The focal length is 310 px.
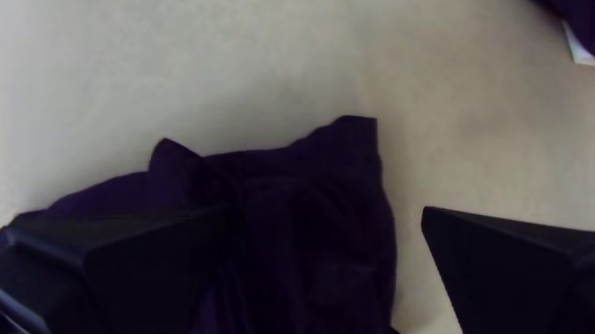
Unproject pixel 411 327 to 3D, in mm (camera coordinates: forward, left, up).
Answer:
(168, -69, -106)

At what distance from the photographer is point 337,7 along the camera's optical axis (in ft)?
0.503

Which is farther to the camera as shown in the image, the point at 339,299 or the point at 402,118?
the point at 402,118

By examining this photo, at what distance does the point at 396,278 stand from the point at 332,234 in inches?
2.51

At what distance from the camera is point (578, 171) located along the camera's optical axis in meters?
0.147

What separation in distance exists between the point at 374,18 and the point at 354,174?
0.296ft

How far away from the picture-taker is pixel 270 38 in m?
0.158

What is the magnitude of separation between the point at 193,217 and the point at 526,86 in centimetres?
19.4

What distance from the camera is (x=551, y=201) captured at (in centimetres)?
15.1

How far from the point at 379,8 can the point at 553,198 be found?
0.559 feet

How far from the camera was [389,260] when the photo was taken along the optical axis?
139mm

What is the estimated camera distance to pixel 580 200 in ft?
0.486

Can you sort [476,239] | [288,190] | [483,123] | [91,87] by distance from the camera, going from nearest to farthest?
[476,239]
[288,190]
[483,123]
[91,87]

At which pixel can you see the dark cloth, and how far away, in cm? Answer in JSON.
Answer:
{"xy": [305, 261], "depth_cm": 13.4}

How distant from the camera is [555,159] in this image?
14.8 centimetres

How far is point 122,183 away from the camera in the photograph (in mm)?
148

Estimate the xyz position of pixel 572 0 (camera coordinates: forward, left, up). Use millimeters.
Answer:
(102, -159, 94)

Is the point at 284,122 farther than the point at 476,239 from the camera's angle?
Yes
